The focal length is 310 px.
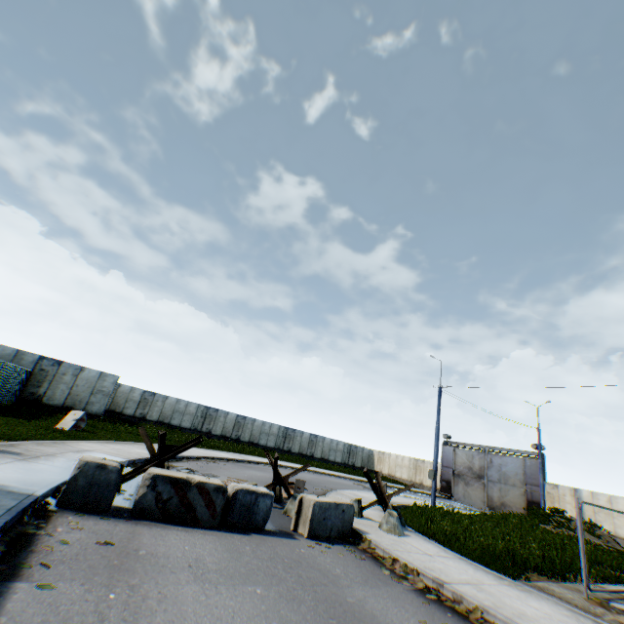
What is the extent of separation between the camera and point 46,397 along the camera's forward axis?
20594 mm

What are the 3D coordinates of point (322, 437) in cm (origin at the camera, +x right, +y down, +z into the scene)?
(145, 1773, 4416)

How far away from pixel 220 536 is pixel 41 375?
21436 millimetres

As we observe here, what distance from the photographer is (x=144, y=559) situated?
15.7 feet

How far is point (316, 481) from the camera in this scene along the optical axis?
2130 cm

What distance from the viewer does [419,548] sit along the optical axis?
867 centimetres

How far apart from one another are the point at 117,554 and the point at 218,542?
6.61 feet

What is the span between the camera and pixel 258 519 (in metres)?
7.48

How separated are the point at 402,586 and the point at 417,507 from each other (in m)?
11.4

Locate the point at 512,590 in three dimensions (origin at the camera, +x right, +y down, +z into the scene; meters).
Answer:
(4.44, 6.17, 6.92)

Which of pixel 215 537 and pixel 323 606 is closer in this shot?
pixel 323 606

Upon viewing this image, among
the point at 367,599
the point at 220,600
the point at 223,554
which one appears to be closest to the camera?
the point at 220,600

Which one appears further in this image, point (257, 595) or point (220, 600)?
point (257, 595)

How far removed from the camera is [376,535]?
352 inches

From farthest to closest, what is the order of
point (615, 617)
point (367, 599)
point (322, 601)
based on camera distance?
point (615, 617) → point (367, 599) → point (322, 601)

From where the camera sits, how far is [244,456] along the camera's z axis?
2411cm

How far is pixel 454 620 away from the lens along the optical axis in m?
5.24

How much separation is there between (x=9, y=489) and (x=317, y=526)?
6558 mm

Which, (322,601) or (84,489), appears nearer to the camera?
(322,601)

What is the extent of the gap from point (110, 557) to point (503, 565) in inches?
430

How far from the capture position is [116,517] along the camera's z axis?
244 inches

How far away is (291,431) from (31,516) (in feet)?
127

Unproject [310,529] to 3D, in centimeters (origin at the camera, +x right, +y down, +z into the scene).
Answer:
(-4, 553, 792)
